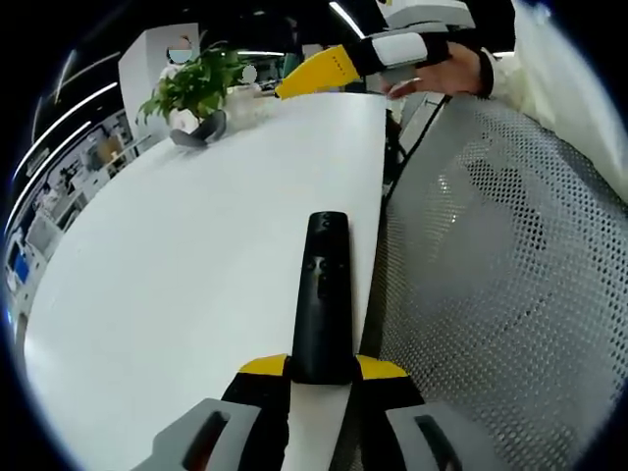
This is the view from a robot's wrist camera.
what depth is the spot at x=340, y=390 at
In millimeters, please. 108 millimeters
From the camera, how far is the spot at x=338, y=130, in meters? 0.431 meters
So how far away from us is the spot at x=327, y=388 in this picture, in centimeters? 10.8 centimeters
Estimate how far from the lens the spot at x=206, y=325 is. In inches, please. 5.6 inches
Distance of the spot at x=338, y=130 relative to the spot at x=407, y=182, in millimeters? 331 millimeters
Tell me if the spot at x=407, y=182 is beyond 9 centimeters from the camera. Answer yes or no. yes
